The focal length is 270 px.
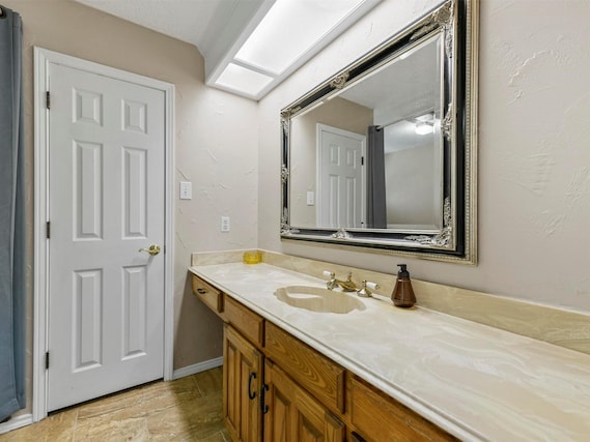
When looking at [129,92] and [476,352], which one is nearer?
[476,352]

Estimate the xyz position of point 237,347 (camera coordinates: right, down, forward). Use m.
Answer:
(-0.26, 0.57, 1.19)

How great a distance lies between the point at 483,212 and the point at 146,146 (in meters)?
1.83

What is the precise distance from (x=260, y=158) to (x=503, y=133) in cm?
160

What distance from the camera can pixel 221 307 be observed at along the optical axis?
1381mm

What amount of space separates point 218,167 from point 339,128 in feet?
3.20

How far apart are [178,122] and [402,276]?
5.61 ft

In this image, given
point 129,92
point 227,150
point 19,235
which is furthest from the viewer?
point 227,150

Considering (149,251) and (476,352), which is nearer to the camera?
(476,352)

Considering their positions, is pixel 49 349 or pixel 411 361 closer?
pixel 411 361

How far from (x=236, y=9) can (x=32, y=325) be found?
2055 millimetres

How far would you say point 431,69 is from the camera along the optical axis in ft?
3.43

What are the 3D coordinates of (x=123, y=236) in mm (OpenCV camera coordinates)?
(-1085, 98, 1639)

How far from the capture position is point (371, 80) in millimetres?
1273

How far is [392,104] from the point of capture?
3.99 feet

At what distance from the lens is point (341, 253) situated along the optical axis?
4.77 ft

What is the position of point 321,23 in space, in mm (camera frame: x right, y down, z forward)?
(133, -1014, 1381)

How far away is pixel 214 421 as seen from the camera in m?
1.46

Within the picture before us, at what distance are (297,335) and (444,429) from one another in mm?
430

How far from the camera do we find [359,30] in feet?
4.30

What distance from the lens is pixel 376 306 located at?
107 cm

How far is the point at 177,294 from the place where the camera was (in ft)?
6.05

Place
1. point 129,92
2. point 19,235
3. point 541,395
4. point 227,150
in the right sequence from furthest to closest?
point 227,150
point 129,92
point 19,235
point 541,395
